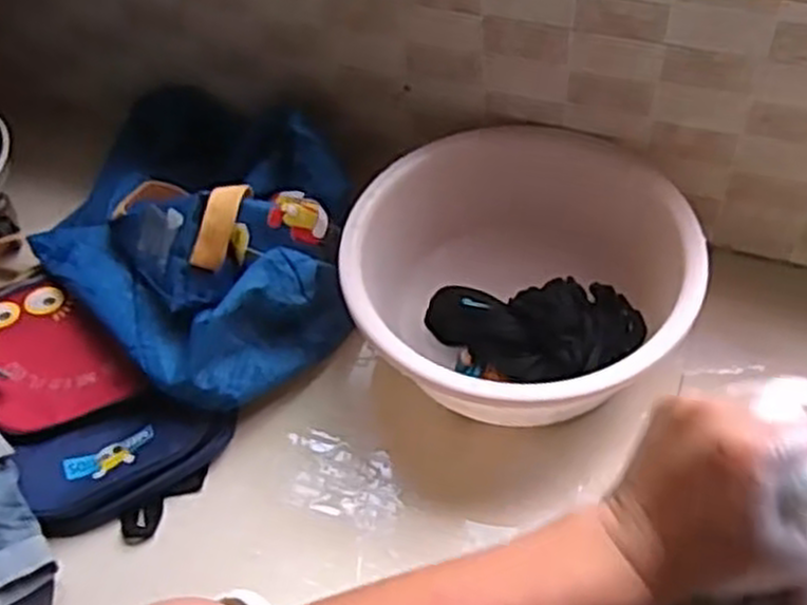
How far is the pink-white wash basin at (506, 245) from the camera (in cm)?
95.6
